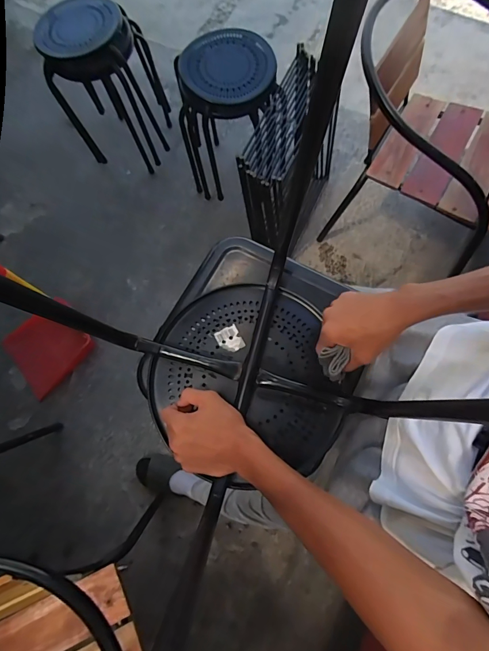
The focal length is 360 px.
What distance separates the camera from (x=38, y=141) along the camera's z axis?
154.5cm

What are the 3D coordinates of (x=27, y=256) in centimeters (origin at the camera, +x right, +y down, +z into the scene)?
(-90.2, -29.1, 149.3)

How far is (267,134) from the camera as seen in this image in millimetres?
1090

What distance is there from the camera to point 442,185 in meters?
0.94

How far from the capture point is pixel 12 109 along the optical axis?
1517 mm

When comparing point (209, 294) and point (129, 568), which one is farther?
point (129, 568)

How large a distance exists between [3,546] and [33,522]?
0.09 meters

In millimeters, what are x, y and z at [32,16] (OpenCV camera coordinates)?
(-1092, -1598, 1778)

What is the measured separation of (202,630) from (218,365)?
1068mm

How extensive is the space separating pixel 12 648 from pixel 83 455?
20.19 inches

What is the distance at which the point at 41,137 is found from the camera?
5.083 feet

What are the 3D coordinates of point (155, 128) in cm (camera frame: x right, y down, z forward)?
(-34.3, -76.0, 133.6)

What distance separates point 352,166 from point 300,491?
1483mm

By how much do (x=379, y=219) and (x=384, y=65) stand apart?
663mm

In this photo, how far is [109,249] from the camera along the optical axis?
139.7 cm

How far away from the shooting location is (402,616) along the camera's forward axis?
25.7 cm

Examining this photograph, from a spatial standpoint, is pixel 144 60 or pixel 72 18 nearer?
pixel 72 18

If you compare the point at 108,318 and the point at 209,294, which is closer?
the point at 209,294

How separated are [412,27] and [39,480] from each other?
5.620ft

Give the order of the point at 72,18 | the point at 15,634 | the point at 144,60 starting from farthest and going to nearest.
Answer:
the point at 144,60 > the point at 72,18 > the point at 15,634

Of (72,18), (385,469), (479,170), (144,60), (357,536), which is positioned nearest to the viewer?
(357,536)

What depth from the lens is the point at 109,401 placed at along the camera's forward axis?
1.26 meters

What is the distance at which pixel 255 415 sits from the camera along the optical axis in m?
0.50
